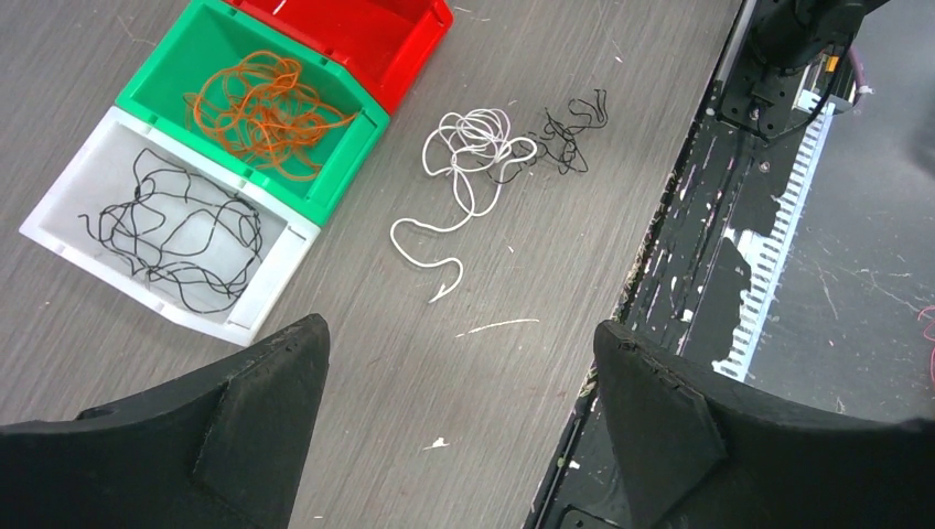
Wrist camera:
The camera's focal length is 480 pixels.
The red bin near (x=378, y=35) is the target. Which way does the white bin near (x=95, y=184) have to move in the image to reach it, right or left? right
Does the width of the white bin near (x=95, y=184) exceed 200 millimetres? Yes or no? no
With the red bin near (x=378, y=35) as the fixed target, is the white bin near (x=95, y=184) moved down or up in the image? up
